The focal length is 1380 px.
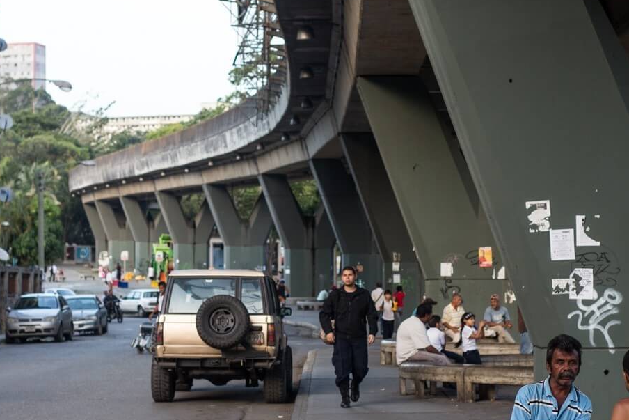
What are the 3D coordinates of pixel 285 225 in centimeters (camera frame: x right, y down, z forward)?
(-150, 80, 7178)

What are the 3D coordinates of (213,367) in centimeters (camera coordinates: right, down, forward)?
(-148, 230, 2006)

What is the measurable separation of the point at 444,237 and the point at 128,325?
30.0 meters

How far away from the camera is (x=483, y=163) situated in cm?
1282

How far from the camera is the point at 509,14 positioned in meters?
12.9

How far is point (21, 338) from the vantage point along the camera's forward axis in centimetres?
4508

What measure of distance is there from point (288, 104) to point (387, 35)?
19637 millimetres

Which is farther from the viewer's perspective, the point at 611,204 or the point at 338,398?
the point at 338,398

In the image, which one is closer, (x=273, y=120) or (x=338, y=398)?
(x=338, y=398)

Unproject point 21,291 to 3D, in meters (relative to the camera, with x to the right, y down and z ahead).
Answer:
(-12.75, 3.55, 60.08)

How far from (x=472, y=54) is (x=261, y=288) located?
28.8 feet

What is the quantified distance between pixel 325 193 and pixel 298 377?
3102cm

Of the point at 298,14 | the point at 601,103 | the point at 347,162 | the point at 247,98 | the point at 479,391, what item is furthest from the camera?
the point at 247,98

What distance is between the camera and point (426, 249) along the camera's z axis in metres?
32.5

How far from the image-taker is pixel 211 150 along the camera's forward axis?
66.5m

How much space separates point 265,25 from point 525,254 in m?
21.4

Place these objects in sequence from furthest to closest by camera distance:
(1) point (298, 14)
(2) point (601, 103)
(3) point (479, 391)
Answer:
(1) point (298, 14), (3) point (479, 391), (2) point (601, 103)

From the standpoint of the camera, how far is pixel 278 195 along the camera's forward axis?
69811 millimetres

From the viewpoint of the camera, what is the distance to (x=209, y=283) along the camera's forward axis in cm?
2109

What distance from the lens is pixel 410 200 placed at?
32.6 m

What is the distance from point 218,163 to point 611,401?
61.0 meters

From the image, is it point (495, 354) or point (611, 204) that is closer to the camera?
point (611, 204)

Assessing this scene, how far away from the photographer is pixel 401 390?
21.2 m
